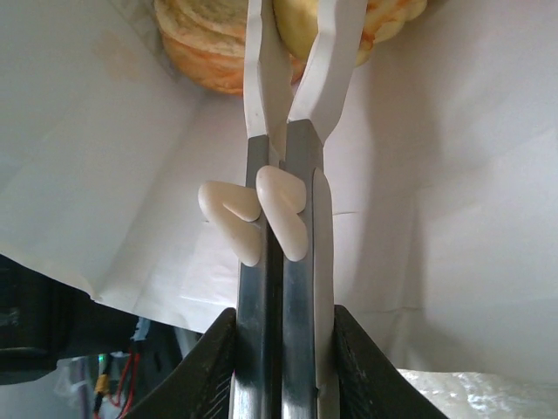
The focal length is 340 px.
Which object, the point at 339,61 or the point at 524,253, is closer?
the point at 339,61

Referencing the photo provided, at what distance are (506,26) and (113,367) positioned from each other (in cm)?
36.5

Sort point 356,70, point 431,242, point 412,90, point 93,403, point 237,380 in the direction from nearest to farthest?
point 237,380 < point 431,242 < point 412,90 < point 356,70 < point 93,403

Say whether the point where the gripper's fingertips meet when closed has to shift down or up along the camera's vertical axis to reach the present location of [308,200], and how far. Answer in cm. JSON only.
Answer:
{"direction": "up", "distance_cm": 3.5}

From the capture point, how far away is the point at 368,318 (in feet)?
0.573

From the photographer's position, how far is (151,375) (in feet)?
0.865

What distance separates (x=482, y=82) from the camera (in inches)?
6.36

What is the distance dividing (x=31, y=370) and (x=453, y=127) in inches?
10.95

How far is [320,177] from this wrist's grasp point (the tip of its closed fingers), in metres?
0.043

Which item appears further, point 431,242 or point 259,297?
point 431,242

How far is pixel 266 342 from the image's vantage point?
8.2 cm

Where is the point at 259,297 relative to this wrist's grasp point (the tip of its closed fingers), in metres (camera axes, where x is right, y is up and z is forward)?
(-0.006, 0.010, -0.009)

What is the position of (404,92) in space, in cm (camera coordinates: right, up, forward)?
(6.9, 6.3, 18.6)

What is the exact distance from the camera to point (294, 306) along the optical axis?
0.082 meters

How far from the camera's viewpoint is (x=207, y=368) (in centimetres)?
6.3

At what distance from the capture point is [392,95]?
0.190 m

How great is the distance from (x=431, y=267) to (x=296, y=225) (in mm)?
103

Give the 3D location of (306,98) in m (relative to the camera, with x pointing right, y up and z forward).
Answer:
(0.008, 0.033, 0.103)

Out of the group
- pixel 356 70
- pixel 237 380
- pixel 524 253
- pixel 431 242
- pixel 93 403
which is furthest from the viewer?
pixel 93 403

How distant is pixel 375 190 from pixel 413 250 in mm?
38

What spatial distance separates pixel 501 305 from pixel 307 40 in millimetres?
131

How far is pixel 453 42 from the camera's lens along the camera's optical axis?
17.4 centimetres

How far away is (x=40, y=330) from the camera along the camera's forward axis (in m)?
0.205

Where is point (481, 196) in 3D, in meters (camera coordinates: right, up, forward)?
(0.091, 0.005, 0.153)

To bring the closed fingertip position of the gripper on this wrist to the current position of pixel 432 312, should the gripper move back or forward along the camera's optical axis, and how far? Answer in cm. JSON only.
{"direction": "forward", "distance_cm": 6.1}

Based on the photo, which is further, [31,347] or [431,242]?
[31,347]
